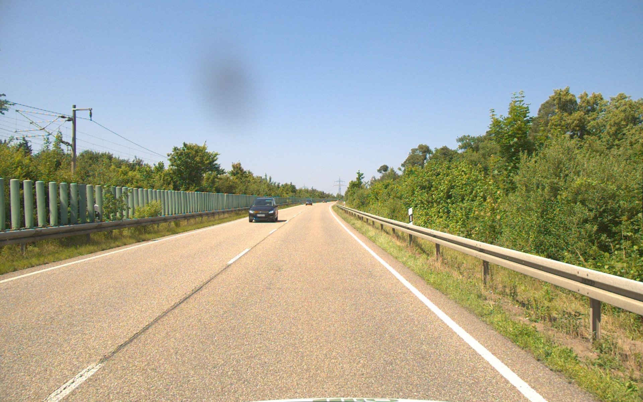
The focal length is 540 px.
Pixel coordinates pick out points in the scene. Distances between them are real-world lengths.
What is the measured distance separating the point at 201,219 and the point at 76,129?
1787 centimetres

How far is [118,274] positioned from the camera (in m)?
10.9

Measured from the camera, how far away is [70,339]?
5.88 meters

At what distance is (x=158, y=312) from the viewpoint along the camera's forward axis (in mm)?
7354

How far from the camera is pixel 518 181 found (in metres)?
15.6

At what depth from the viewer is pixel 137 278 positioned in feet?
33.9

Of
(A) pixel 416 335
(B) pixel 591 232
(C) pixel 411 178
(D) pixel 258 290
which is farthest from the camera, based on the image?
(C) pixel 411 178

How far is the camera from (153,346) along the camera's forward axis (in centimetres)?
561

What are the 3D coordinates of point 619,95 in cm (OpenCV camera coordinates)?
(3528, -1170, 6516)

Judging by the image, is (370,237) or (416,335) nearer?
(416,335)

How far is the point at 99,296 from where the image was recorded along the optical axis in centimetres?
835

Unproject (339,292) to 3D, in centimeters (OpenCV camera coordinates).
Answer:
(21, 150, 901)

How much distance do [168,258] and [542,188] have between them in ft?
32.5

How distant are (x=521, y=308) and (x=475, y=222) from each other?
11.7 metres

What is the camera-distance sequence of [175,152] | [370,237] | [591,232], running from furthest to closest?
[175,152] → [370,237] → [591,232]

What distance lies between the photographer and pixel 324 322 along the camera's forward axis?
22.2 feet

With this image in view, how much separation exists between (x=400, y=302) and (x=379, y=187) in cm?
4702

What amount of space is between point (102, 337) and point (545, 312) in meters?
6.00

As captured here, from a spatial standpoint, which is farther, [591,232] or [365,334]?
[591,232]

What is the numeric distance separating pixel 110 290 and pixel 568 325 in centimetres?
707

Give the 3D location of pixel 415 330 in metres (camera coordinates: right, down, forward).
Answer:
(1.07, 1.52, 6.53)

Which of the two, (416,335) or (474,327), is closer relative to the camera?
(416,335)

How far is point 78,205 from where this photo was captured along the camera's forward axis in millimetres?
17086
